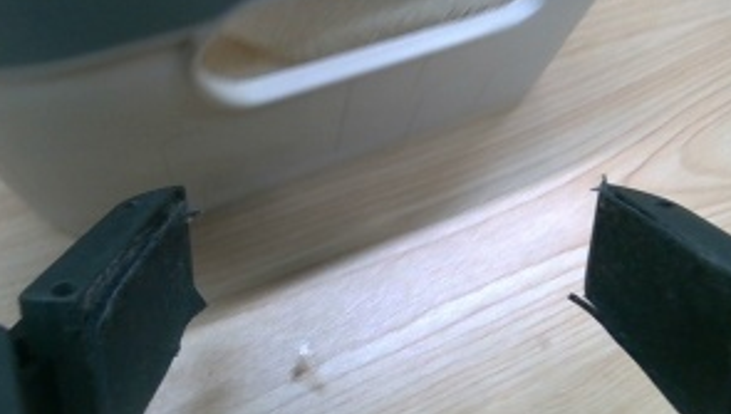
Q1. What's the depth of the surface at (340, 157) in this frame?
a. 3.6 cm
b. 9.6 cm
c. 15.6 cm
d. 5.9 cm
A1. c.

Q2. Distance of the surface at (219, 63) from the lens?
a. 1.6 cm
b. 9.7 cm
c. 2.9 cm
d. 5.3 cm
A2. b.

Q3. Identify the one closer to the camera: the surface at (372, 182) or the surface at (310, 355).
a. the surface at (372, 182)
b. the surface at (310, 355)
A3. b.

Q4. Can you tell me which is farther away, the surface at (670, 268) or the surface at (615, 370)?
a. the surface at (670, 268)
b. the surface at (615, 370)
A4. b.

Q5. Roughly how far is the surface at (615, 370) from the surface at (310, 355) in the actual scene?
a. 7.9 cm
b. 1.1 cm
c. 2.2 cm
d. 4.1 cm
A5. a.

Q6. what's the real distance the surface at (340, 157) to the surface at (372, 182)
a. 6.4 cm
b. 3.0 cm
c. 1.4 cm
A6. c.

